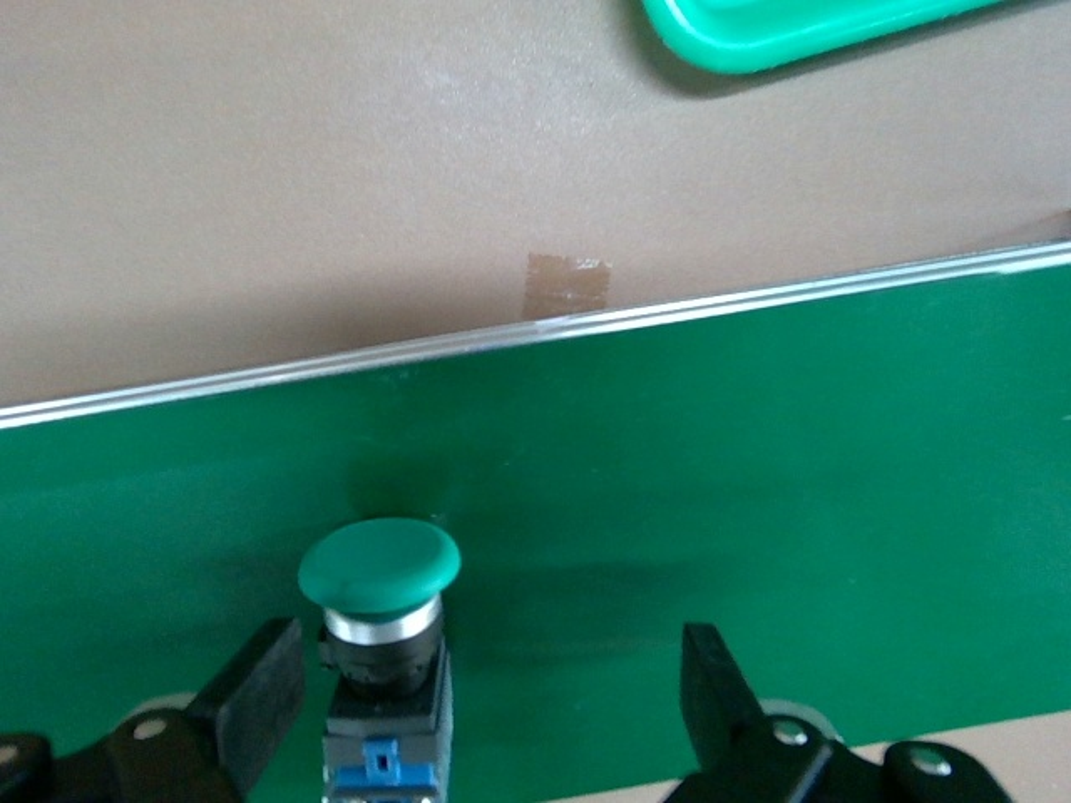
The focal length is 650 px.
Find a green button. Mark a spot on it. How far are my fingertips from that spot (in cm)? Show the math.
Where the fingertips would meet: pixel (496, 640), depth ≈ 16.4 cm
Green button: pixel (377, 564), depth ≈ 15.6 cm
Ahead = object depth − fingertip depth = 15.6 − 16.4 = -0.8 cm
Right of the fingertips ≈ -2.8 cm
Down from the fingertips ≈ -2.1 cm
Straight-line distance = √(ahead² + right² + down²) = √((-0.8)² + (-2.8)² + (-2.1)²) = 3.6 cm
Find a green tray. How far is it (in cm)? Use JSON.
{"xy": [720, 34], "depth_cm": 18.6}
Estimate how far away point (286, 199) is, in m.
0.214
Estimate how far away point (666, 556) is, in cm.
18.3
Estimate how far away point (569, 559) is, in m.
0.181
